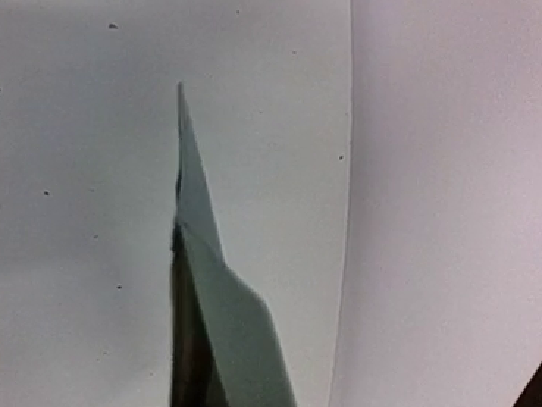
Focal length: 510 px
[request] What depth would a depth sensor at the camera report for the point at <229, 171>?
[reply] 16.7 inches
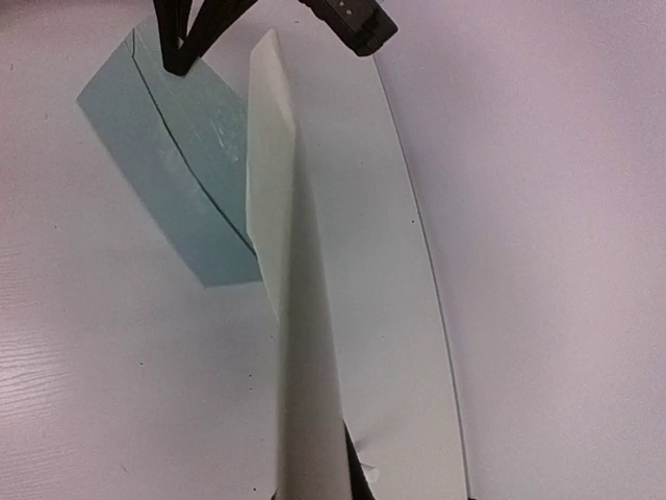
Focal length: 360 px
[request] What depth would a depth sensor at the camera report for the point at <474, 460>?
[reply] 24.2 inches
